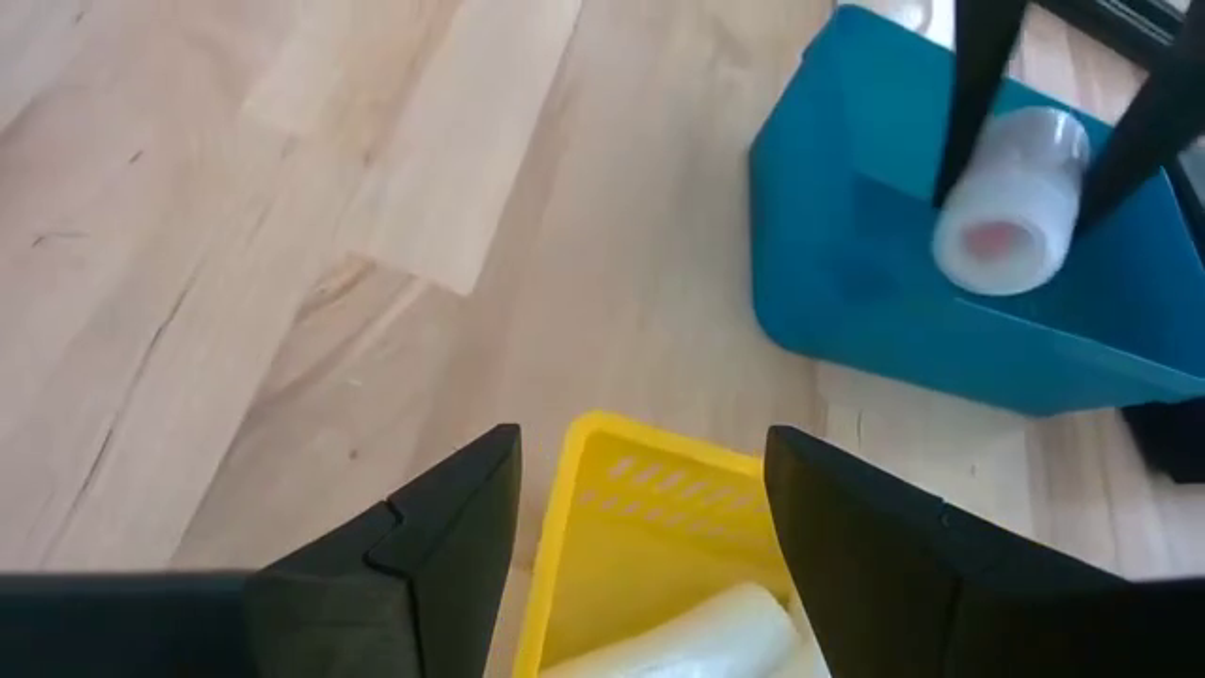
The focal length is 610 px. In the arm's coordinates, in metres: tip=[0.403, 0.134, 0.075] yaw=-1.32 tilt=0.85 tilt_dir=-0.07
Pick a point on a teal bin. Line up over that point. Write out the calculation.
Teal bin: at (885, 266)
Going straight down, the gripper lands at: (537, 519)
Error right in the picture ≈ 0.090 m
Error up in the picture ≈ 0.070 m
Picture right, in the arm's axes = (cos(yaw), sin(yaw)) = (cos(-1.32), sin(-1.32)) = (0.248, -0.969)
Picture up, in the arm's axes = (-sin(yaw), cos(yaw)) = (0.969, 0.248)
Move = error right × picture right + error up × picture up = 0.090 × (0.248, -0.969) + 0.070 × (0.969, 0.248) = (0.090, -0.070) m
New position = tip + move = (0.403, 0.134) + (0.090, -0.070) = (0.493, 0.064) m
Length of the move = √(0.090² + (-0.070)²) = 0.114 m
Already lined up (within 0.02 m)? 0.114 ≥ 0.02, so no
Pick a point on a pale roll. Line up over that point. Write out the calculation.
Pale roll: at (688, 637)
Going straight down, the gripper lands at: (537, 519)
Error right in the picture ≈ 0.037 m
Error up in the picture ≈ -0.032 m
Picture right, in the arm's axes = (cos(yaw), sin(yaw)) = (cos(-1.32), sin(-1.32)) = (0.248, -0.969)
Picture up, in the arm's axes = (-sin(yaw), cos(yaw)) = (0.969, 0.248)
Move = error right × picture right + error up × picture up = 0.037 × (0.248, -0.969) + (-0.032) × (0.969, 0.248) = (-0.022, -0.044) m
New position = tip + move = (0.403, 0.134) + (-0.022, -0.044) = (0.381, 0.090) m
Length of the move = √((-0.022)² + (-0.044)²) = 0.049 m
Already lined up (within 0.02 m)? 0.049 ≥ 0.02, so no
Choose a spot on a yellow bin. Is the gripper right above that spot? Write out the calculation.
Yellow bin: at (622, 509)
Going straight down, the gripper lands at: (537, 519)
Error right in the picture ≈ 0.022 m
Error up in the picture ≈ 0.001 m
Picture right, in the arm's axes = (cos(yaw), sin(yaw)) = (cos(-1.32), sin(-1.32)) = (0.248, -0.969)
Picture up, in the arm's axes = (-sin(yaw), cos(yaw)) = (0.969, 0.248)
Move = error right × picture right + error up × picture up = 0.022 × (0.248, -0.969) + 0.001 × (0.969, 0.248) = (0.006, -0.021) m
New position = tip + move = (0.403, 0.134) + (0.006, -0.021) = (0.409, 0.113) m
Length of the move = √(0.006² + (-0.021)²) = 0.022 m
Lined up (within 0.02 m)? 0.022 ≥ 0.02, so no
